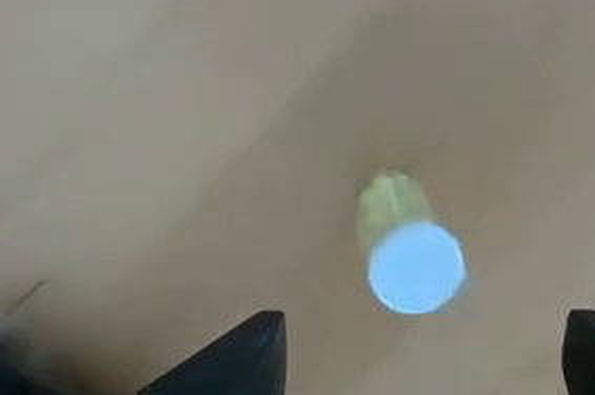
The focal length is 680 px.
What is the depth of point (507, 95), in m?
0.239
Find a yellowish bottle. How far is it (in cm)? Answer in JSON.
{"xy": [411, 255], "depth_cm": 19.2}
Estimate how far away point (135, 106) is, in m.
0.229
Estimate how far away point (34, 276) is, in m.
0.250
